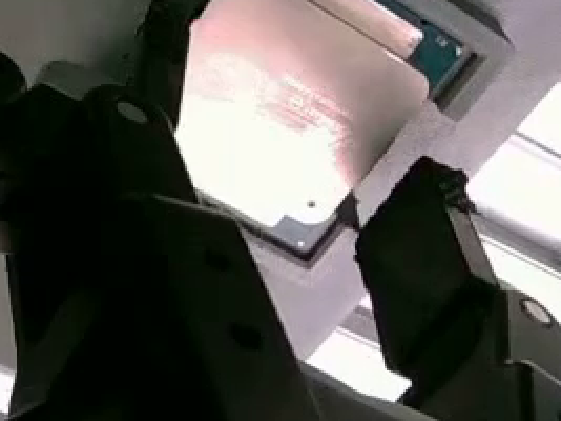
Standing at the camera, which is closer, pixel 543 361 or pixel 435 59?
pixel 543 361

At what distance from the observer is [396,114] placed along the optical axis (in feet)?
0.502

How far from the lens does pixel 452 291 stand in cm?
12.6

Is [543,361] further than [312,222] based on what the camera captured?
No

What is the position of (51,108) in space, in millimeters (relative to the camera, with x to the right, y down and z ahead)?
(-32, -14, 113)

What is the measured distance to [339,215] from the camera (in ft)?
0.562

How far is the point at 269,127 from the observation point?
0.506 ft

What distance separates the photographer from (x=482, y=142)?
0.575 feet

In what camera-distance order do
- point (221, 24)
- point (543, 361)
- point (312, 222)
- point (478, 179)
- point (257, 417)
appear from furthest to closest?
1. point (478, 179)
2. point (312, 222)
3. point (221, 24)
4. point (543, 361)
5. point (257, 417)

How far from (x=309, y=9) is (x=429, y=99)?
31 mm

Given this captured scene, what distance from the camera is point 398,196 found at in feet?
0.496

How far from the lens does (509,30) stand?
6.33 inches

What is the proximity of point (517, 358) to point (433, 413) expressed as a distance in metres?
0.013

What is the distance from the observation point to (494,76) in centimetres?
15.3

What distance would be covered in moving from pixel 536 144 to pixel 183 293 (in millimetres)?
124

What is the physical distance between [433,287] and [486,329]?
0.053 ft

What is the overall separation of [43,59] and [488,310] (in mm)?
97

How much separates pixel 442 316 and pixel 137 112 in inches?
2.15

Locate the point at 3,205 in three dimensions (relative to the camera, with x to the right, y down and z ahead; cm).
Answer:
(-3.6, -0.1, 10.6)

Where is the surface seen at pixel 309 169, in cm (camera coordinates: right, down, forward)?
(0.5, -0.8, 15.9)

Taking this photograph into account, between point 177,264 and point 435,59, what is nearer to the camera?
point 177,264

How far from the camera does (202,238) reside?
0.089 meters

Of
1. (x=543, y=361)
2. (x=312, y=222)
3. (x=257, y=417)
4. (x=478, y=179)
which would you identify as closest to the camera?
(x=257, y=417)
